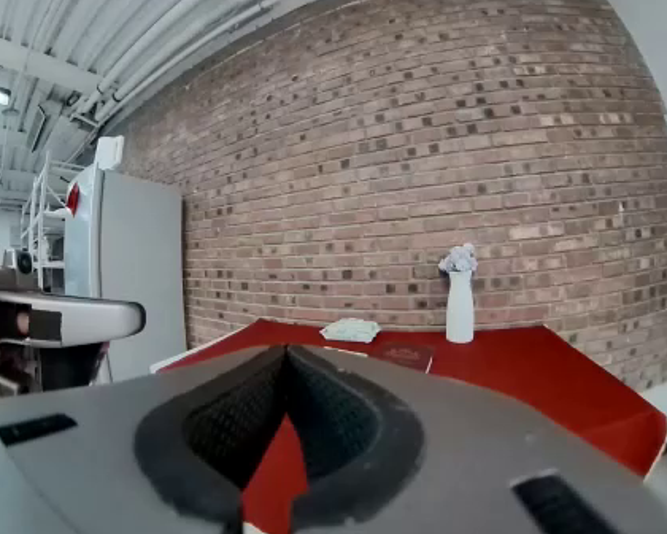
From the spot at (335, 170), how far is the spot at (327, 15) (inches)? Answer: 37 inches
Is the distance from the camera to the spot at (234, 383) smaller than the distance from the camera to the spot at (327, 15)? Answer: Yes
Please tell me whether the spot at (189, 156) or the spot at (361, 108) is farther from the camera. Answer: The spot at (189, 156)
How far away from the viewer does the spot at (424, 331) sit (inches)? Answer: 36 inches
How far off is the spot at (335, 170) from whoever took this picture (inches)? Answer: 38 inches
